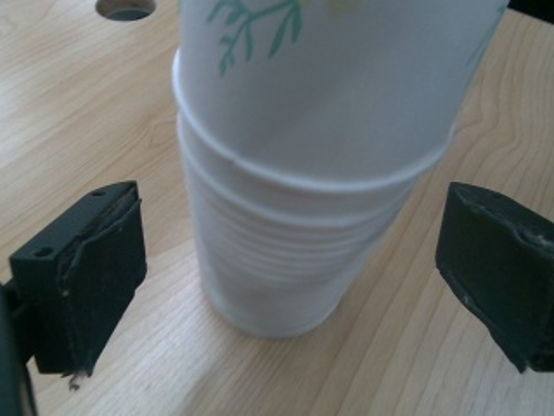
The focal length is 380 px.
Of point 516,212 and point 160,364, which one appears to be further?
point 160,364

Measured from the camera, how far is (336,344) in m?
0.172

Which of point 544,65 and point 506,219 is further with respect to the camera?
point 544,65

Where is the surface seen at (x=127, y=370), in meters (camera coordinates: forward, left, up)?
(0.157, 0.063, -0.069)

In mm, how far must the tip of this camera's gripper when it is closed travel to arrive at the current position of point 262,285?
32

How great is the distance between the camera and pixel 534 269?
0.229 feet

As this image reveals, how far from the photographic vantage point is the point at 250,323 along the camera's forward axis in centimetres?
16.2

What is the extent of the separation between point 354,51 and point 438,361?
0.520 feet

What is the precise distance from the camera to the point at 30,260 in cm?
6.3

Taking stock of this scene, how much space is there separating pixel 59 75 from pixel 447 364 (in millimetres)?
293

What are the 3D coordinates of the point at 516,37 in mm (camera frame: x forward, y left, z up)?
(349, -221, 157)

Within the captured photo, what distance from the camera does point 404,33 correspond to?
62 millimetres

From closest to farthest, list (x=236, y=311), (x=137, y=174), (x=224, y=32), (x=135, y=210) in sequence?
1. (x=224, y=32)
2. (x=135, y=210)
3. (x=236, y=311)
4. (x=137, y=174)

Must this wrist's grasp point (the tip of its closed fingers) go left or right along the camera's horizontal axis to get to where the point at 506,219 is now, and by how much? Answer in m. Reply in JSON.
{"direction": "right", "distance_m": 0.039}

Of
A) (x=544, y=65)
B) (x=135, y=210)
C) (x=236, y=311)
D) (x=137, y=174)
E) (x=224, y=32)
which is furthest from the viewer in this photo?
(x=544, y=65)

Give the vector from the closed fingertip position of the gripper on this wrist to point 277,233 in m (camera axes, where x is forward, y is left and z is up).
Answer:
(-0.013, 0.007, -0.005)

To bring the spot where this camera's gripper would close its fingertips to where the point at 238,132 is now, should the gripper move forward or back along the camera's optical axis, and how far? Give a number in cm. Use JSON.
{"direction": "back", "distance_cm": 3.1}

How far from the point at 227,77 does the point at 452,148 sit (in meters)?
0.222

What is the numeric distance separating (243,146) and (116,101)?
0.654 ft

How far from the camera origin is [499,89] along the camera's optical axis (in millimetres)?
300

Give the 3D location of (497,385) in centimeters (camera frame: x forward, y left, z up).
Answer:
(17.0, -9.9, -8.0)

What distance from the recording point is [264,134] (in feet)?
0.258

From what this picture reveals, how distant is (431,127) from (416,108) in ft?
0.035

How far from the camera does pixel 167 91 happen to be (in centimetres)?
25.7

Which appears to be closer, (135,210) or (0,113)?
(135,210)

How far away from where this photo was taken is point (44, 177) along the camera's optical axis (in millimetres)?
207

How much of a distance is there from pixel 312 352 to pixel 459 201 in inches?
4.27
